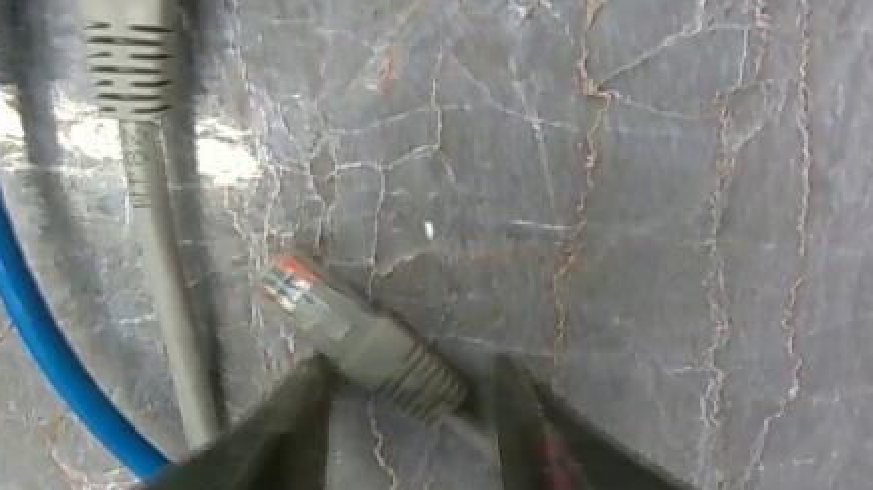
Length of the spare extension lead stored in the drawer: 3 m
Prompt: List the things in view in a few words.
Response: Grey cable connectors, grey cable, blue cable, gripper fingers, grey veined surface

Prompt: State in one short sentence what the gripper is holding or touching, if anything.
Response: The gripper's fingers are on either side of a grey cable connector, but it's unclear whether they are touching it.

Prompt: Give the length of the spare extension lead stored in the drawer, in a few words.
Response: 3 m

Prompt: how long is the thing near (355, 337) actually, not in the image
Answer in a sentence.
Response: The estimate for the length of the thing near (355, 337) is 46 mm.

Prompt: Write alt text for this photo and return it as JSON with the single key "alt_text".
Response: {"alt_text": "Grey network cable connectors and a blue cable on a grey, cracked-looking surface, with dark blurry gripper fingers at the bottom edge."}

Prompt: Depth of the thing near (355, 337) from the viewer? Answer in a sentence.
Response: The distance between the lens and the thing near (355, 337) is 143 mm.

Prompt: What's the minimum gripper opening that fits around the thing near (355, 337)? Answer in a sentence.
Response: The thing near (355, 337) is roughly 14 mm across.

